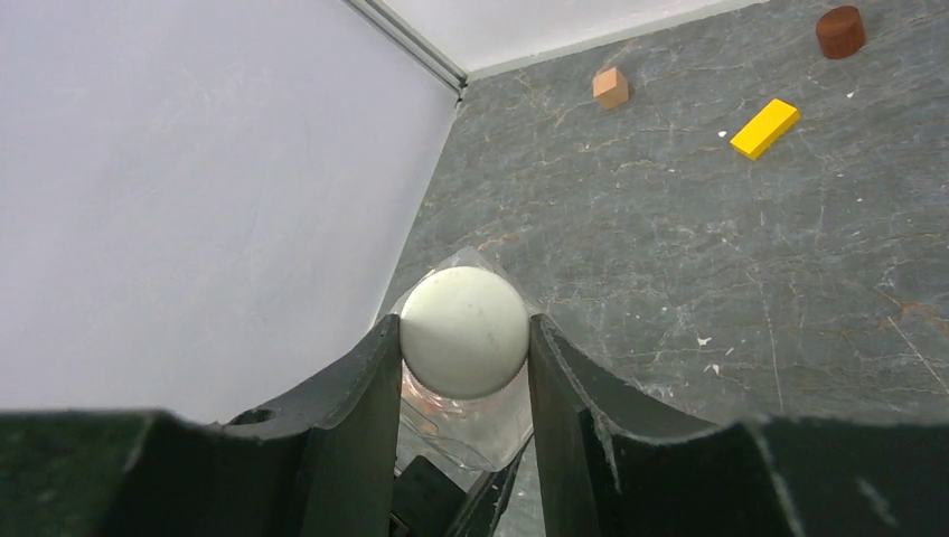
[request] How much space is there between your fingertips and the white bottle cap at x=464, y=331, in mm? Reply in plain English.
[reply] The white bottle cap at x=464, y=331 is located 13 millimetres from the end effector's fingertips.
